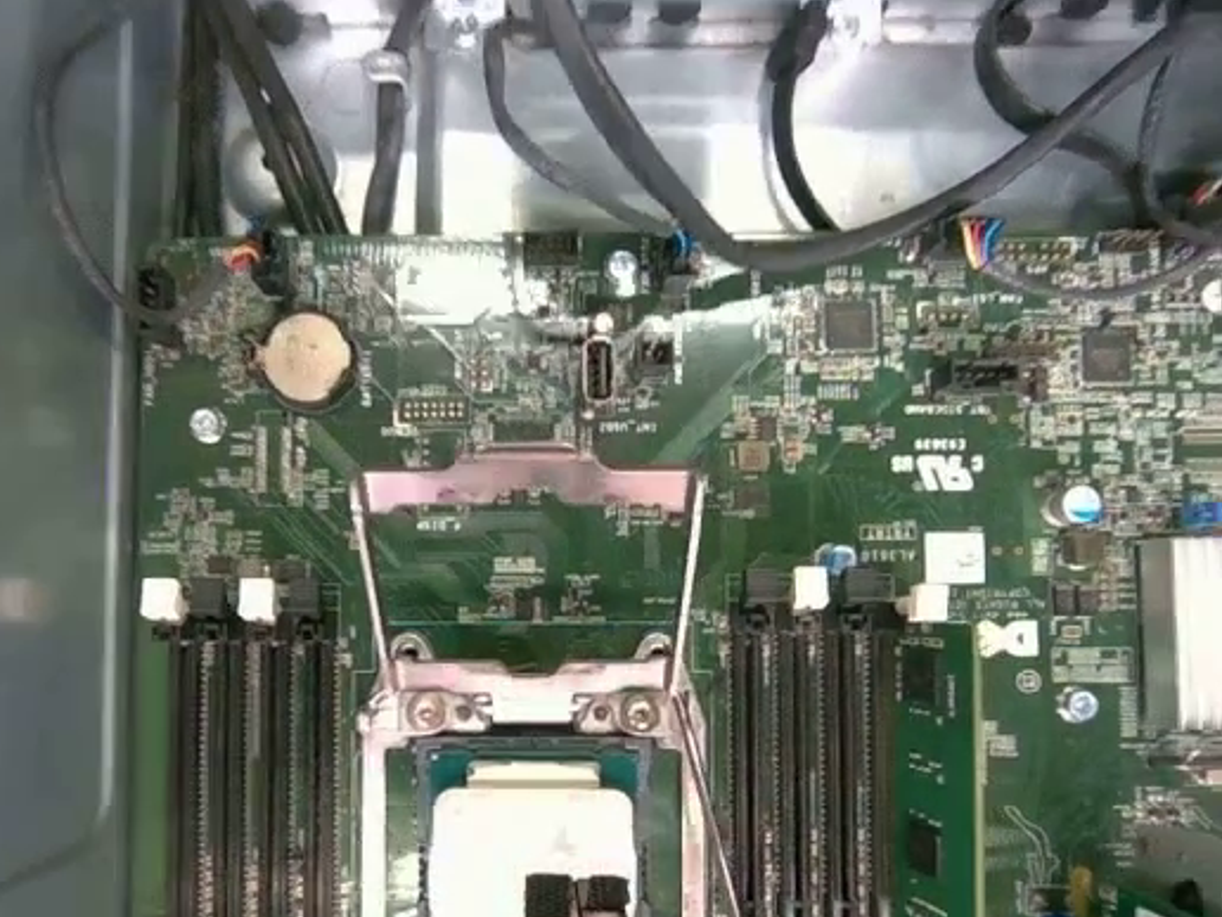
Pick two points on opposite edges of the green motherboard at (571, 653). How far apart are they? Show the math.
True size ≈ 22.3 cm
Endpoints: (138, 653), (1140, 653)
Apparent size = 1140 - 138 = 1002 px
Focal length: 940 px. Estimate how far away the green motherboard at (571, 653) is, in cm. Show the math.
Distance = focal length · true size / apparent size = 940 · 22.3 / 1002 = 20.9 cm
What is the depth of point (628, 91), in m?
0.23
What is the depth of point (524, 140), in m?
0.22
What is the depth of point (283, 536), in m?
0.21
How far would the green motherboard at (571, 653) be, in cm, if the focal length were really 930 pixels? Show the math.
Distance = focal length · true size / apparent size = 930 · 22.3 / 1002 = 20.7 cm
